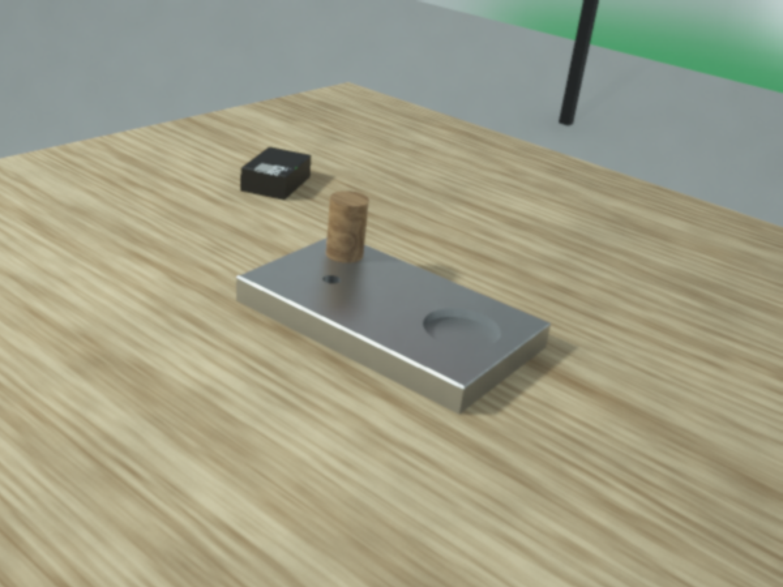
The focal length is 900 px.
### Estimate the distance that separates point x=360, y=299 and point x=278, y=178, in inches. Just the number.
7.1

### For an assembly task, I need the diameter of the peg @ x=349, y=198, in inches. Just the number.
0.9

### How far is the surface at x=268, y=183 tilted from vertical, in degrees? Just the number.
0

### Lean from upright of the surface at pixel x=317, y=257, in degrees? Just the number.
90

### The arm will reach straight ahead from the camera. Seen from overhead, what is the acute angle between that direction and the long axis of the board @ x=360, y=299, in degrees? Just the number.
56

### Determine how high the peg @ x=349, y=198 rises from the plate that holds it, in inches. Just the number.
1.5

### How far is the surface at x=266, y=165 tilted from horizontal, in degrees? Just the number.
1

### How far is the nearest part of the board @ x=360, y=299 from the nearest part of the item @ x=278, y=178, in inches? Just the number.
3.6

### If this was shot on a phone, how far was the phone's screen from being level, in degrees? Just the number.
62

